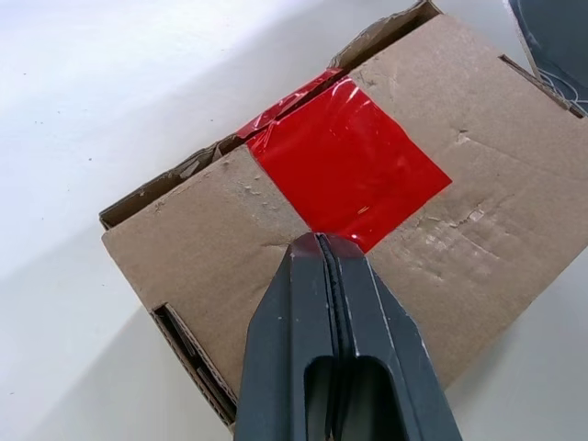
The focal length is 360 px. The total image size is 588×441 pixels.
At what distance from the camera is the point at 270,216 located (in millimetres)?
109

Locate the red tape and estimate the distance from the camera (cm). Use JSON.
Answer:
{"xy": [349, 162], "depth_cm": 11.8}

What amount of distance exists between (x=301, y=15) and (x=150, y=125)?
0.328 ft

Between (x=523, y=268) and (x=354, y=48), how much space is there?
0.097 meters

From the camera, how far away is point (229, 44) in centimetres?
19.0

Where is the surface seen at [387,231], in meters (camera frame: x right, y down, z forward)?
(0.029, 0.003, 0.110)

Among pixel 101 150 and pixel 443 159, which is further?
pixel 101 150

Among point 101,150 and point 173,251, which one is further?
point 101,150

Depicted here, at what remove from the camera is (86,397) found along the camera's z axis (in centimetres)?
12.7

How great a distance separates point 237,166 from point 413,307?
67mm

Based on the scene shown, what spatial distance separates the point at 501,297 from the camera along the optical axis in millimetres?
103

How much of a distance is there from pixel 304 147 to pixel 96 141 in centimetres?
10.6

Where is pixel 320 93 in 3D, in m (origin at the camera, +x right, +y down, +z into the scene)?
(0.010, -0.047, 0.131)

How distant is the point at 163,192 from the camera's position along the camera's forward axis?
11.6 cm

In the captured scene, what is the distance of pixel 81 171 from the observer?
158 millimetres

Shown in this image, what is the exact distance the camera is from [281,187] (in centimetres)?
11.3

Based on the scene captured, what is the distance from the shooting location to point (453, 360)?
9.7 centimetres
